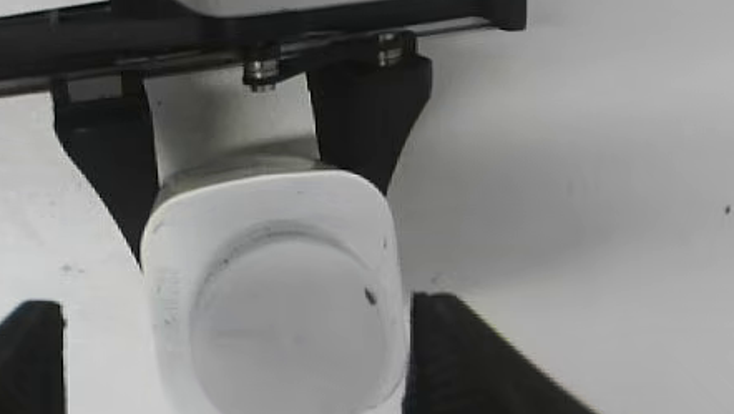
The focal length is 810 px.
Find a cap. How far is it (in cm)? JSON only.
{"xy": [283, 331], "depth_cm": 14.7}
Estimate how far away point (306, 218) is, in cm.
17.0
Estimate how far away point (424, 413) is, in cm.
11.2
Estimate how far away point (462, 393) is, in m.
0.097
